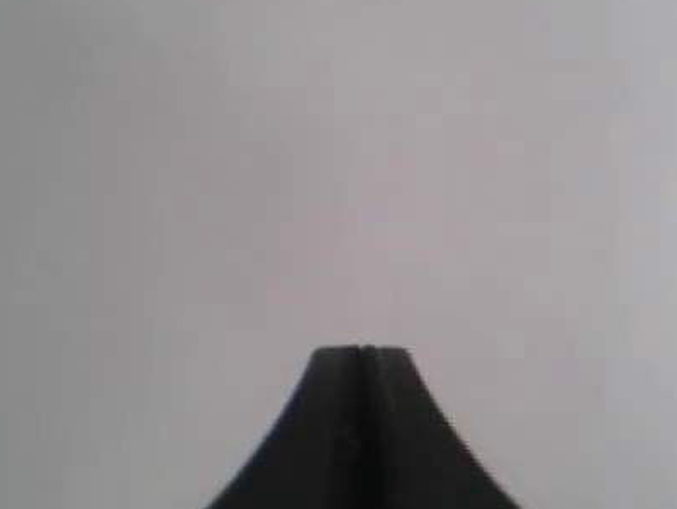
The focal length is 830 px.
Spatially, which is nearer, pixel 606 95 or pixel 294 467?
pixel 294 467

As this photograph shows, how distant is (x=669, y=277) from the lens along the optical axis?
1.137 feet

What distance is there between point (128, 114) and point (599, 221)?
19.8 cm

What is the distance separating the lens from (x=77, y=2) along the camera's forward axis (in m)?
0.331

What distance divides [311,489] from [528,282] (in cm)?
27.6

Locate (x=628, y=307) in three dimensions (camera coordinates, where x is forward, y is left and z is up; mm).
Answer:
(347, -120, -22)

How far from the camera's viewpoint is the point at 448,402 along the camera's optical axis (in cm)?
34.8

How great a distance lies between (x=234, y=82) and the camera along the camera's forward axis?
1.098 feet

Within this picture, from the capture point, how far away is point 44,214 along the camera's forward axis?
0.338 metres

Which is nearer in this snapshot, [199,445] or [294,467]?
[294,467]

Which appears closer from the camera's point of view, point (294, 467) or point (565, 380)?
point (294, 467)

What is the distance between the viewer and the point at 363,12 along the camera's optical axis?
0.333 m

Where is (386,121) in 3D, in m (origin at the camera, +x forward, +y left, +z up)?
(0.337, -0.019, 0.054)

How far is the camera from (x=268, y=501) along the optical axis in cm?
7.9

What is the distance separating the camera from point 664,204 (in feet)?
1.128

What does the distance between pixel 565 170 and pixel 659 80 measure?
5.4 centimetres

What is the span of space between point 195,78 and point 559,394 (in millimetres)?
197

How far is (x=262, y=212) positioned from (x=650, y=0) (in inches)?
7.19

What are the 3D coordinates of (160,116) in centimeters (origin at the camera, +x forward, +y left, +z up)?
(33.5, 7.2, 5.6)

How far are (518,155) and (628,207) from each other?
51 millimetres

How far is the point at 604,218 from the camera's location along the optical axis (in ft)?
1.127
